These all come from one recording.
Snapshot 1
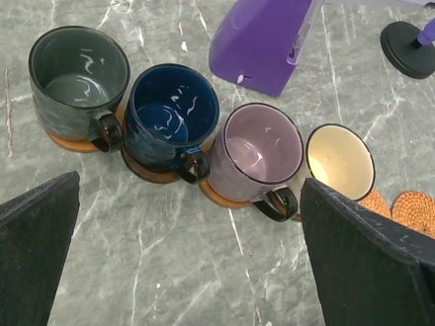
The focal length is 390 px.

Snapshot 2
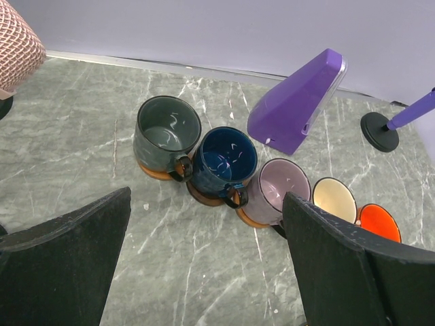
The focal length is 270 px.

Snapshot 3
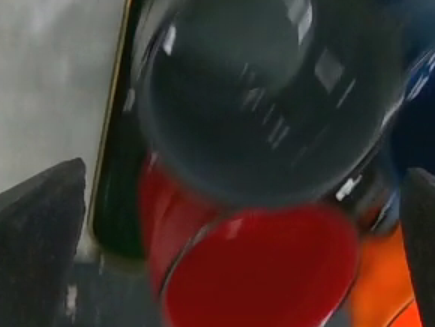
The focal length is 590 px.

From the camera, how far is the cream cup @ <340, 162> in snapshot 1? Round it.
0.46 metres.
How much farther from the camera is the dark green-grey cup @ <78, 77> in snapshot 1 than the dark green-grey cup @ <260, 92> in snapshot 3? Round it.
0.15 metres.
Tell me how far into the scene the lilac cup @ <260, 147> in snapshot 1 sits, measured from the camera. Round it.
0.45 metres.
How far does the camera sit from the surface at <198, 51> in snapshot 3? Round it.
0.26 metres.
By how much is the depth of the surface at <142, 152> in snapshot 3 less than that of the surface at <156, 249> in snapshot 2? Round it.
0.10 metres.
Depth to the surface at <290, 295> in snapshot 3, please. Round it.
0.27 metres.
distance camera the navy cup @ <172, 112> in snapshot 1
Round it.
0.44 metres.
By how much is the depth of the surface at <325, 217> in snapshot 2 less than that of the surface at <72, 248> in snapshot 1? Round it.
0.28 metres.
